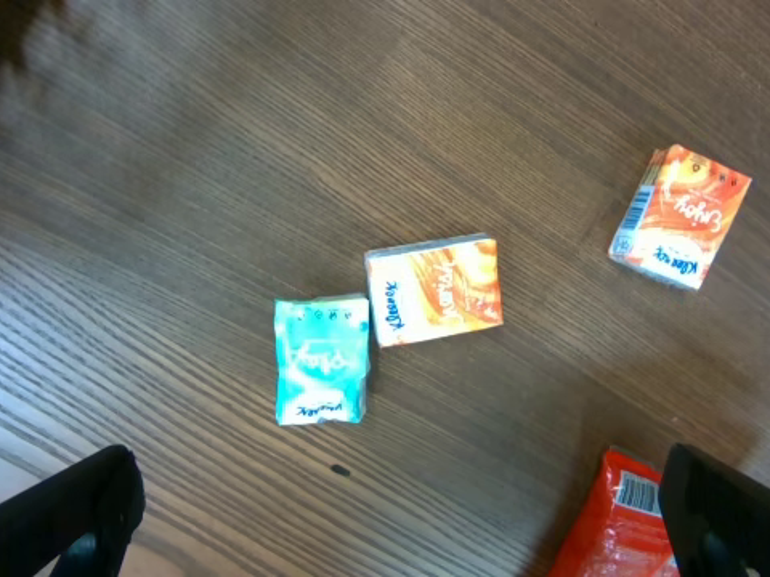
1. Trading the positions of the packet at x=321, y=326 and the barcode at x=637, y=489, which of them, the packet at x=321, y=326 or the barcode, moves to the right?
the packet
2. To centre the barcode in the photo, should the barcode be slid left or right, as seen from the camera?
left
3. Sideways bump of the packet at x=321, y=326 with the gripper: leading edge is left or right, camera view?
left
